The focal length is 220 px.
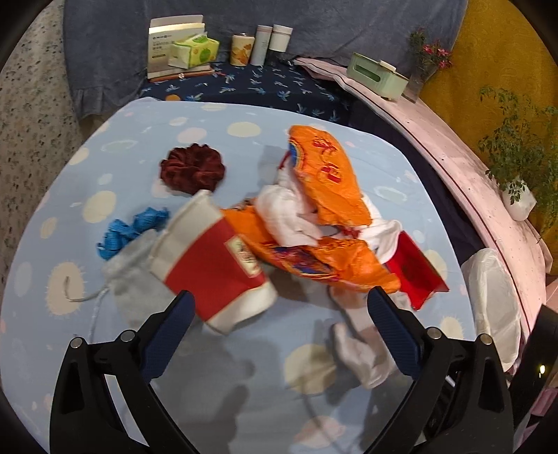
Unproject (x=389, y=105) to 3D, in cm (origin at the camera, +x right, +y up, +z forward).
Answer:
(32.5, 35.6, 50.1)

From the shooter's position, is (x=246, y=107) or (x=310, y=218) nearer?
(x=310, y=218)

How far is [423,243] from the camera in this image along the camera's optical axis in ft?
0.86

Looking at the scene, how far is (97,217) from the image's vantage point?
0.18 m

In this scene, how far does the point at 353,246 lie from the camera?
0.18 m

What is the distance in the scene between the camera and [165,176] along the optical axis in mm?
202

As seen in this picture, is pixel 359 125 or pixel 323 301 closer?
pixel 323 301

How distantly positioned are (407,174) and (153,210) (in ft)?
1.40

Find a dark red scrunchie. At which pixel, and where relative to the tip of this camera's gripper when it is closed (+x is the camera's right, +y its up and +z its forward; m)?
(192, 169), offset (-0.090, 0.093, 0.073)

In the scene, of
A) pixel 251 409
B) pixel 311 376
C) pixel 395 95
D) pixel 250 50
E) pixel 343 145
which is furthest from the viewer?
pixel 250 50

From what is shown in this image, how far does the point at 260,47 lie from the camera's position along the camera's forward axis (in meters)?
0.63

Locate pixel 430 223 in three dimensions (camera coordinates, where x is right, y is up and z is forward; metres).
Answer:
(0.250, 0.005, 0.293)

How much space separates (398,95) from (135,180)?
2.675ft

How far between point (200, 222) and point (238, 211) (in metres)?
0.06

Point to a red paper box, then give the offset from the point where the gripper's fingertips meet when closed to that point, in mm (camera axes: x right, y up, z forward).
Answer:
(415, 272), offset (164, -21, 88)

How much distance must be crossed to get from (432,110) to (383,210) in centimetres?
112.7

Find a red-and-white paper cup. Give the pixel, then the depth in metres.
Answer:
[213, 265], 0.131 metres

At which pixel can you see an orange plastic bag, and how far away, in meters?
(328, 182), 0.198 meters

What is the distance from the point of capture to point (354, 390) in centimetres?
13.9

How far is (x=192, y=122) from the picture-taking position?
0.31 meters

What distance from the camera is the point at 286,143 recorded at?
0.32 metres
